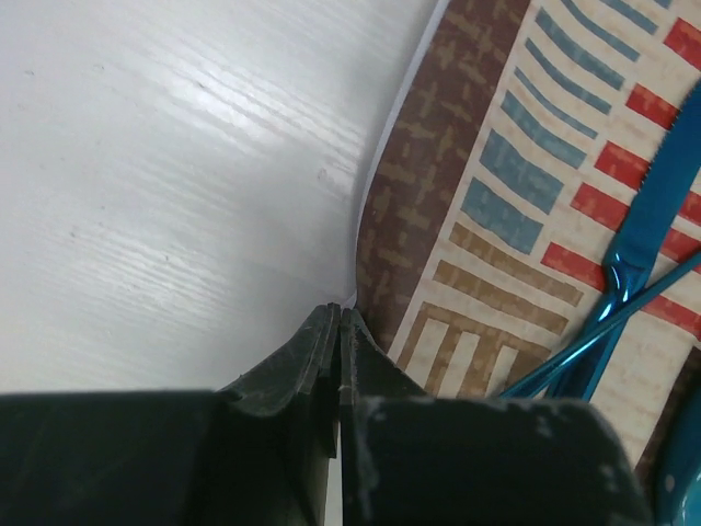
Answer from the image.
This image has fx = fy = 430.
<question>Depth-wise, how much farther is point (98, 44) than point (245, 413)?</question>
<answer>The depth of point (98, 44) exceeds that of point (245, 413) by 88 millimetres.</answer>
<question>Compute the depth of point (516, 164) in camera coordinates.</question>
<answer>In this image, the depth of point (516, 164) is roughly 144 millimetres.</answer>
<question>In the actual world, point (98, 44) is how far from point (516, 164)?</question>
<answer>The actual distance between point (98, 44) and point (516, 164) is close to 139 millimetres.</answer>
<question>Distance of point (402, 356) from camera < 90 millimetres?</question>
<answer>nope</answer>
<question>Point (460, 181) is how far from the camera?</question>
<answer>The distance from the camera to point (460, 181) is 140 millimetres.</answer>
